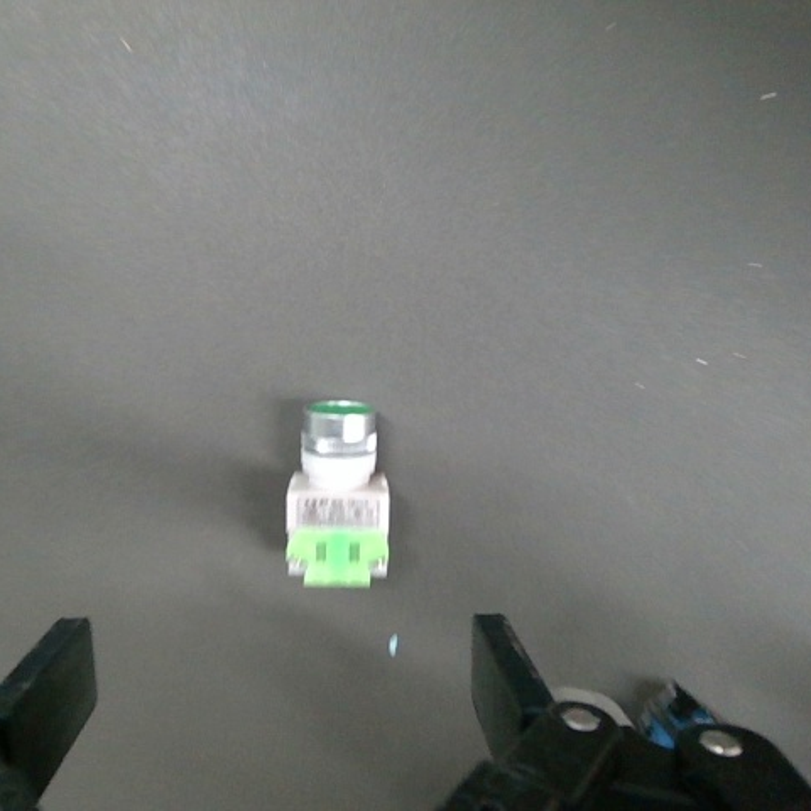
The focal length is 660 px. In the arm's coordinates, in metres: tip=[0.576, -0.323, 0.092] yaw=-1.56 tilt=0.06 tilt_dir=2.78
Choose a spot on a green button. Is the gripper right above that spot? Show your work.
Green button: pixel (338, 497)
Spot straight below the gripper: (301, 556)
Error right in the picture: about 0.014 m
Error up in the picture: about 0.022 m
Picture right, in the arm's axes = (cos(yaw), sin(yaw)) = (cos(-1.56), sin(-1.56)) = (0.011, -1.000)
Picture up, in the arm's axes = (-sin(yaw), cos(yaw)) = (1.000, 0.011)
Move = error right * picture right + error up * picture up = 0.014 * (0.011, -1.000) + 0.022 * (1.000, 0.011) = (0.022, -0.014) m
Goal = tip + move = (0.576, -0.323) + (0.022, -0.014) = (0.598, -0.337) m
Distance to move = sqrt(0.022^2 + (-0.014)^2) = 0.026 m
Lined up (within 0.02 m)? 0.026 >= 0.02, so no
